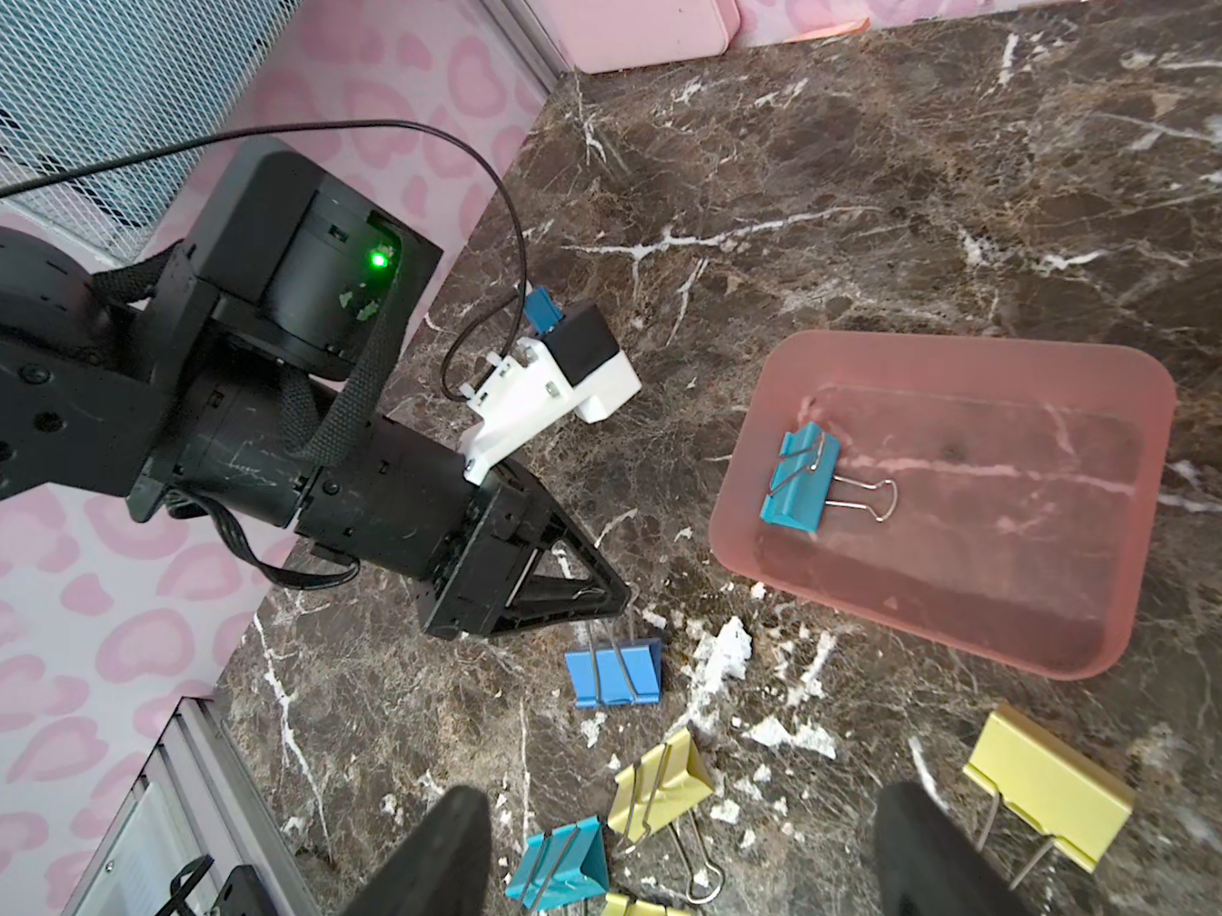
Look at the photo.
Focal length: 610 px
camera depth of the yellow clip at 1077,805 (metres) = 0.225
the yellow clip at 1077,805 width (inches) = 1.3
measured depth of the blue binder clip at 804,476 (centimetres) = 33.1
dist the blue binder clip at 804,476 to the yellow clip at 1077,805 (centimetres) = 17.3
